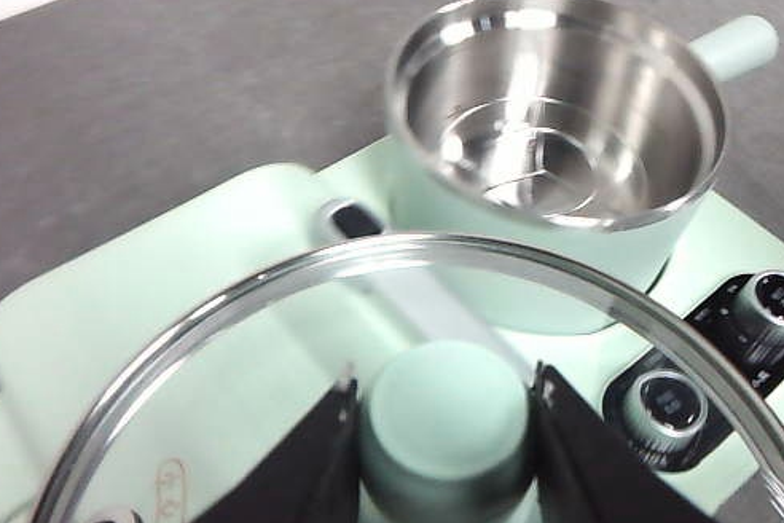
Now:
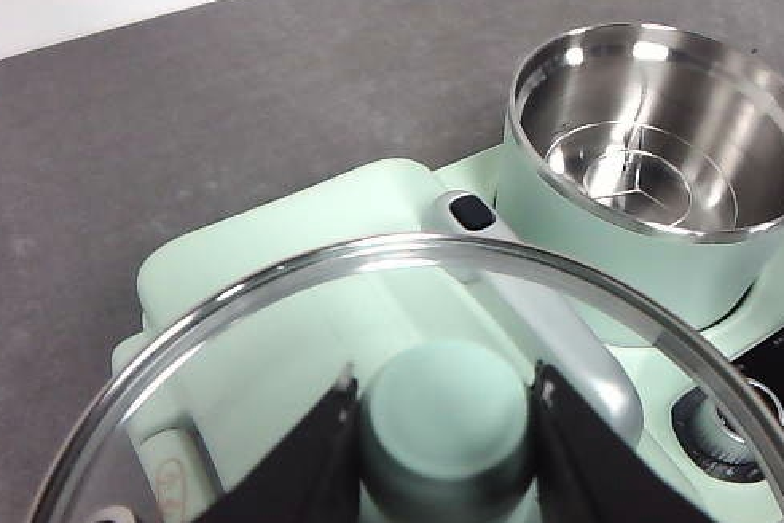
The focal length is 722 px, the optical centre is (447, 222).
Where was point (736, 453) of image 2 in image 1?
[667, 442]
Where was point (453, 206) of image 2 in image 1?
[336, 218]
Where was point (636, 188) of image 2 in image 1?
[540, 169]
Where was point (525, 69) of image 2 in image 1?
[403, 54]
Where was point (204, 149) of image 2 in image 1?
[65, 168]
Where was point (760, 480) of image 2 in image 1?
[692, 468]
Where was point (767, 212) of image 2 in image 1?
[675, 185]
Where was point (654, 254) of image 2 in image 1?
[559, 249]
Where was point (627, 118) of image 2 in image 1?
[521, 93]
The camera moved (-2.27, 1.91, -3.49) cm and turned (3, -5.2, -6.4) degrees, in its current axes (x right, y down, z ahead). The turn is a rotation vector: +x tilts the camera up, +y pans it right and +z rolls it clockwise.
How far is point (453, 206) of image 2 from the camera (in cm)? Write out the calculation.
Match in image 1: (336, 218)
Lens distortion: small
With the camera's turn undone = (336, 218) rotated by (-3, 5.2, 6.4) degrees = (401, 247)
Parallax in x = 401 - 453 = -52 px
Pixels from centre = 401 - 447 = -46 px
Depth = (focal length * move right - pixels from centre * move ahead) / parallax = (722 * (-2.27) - (-46) * (-3.49)) / (-52) = (-1638.94 - 160.54) / (-52) = -1799.48 / (-52) = 34.6 cm
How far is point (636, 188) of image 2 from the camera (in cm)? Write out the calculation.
Match in image 1: (540, 169)
Lens distortion: small
With the camera's turn undone = (540, 169) rotated by (-3, 5.2, 6.4) degrees = (611, 221)
Parallax in y = 221 - 188 = 33 px
Pixels from centre = 221 - 222 = -1 px
Depth = (focal length * move down - pixels from centre * move ahead) / parallax = (722 * 1.91 - (-1) * (-3.49)) / 33 = (1379.02 - 3.49) / 33 = 1375.53 / 33 = 41.7 cm
